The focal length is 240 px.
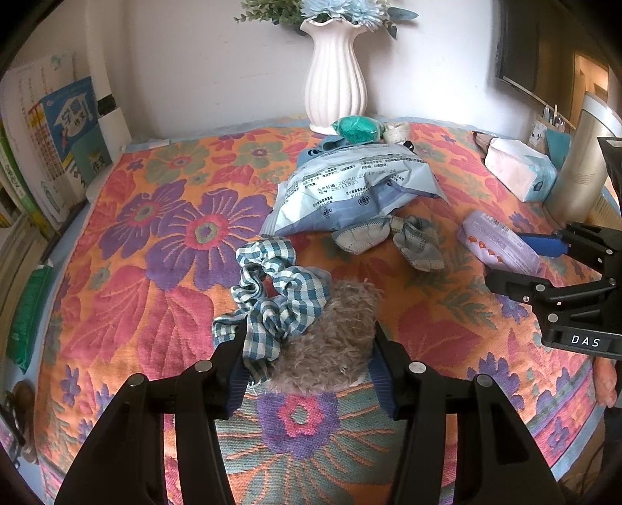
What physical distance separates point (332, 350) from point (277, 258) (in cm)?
4.8

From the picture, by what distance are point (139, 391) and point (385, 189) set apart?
164mm

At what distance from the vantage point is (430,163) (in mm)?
248

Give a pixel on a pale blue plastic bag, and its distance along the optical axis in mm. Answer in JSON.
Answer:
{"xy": [350, 190], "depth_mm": 141}

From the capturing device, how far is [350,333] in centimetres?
9.3

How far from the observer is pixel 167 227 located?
0.596ft

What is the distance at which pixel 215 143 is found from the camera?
28.6 centimetres

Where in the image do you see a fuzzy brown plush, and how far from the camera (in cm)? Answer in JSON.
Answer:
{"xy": [331, 342], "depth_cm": 9.1}

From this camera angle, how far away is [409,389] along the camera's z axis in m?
0.065

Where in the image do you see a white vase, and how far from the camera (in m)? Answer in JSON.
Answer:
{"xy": [336, 78], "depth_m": 0.231}

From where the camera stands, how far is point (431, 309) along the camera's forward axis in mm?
128

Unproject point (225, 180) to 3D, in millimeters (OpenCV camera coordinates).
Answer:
(-84, -80, 224)

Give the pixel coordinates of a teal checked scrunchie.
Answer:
(276, 295)

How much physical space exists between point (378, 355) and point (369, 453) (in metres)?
0.052

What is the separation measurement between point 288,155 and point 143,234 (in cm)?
17.5

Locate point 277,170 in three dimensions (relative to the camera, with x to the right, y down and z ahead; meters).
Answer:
(-0.031, -0.092, 0.232)

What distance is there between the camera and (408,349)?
11.4 centimetres

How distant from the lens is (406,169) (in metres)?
0.131

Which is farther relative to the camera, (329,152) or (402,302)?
(329,152)

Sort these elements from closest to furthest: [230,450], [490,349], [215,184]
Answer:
[230,450], [490,349], [215,184]

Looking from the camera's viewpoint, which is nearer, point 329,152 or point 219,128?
point 329,152
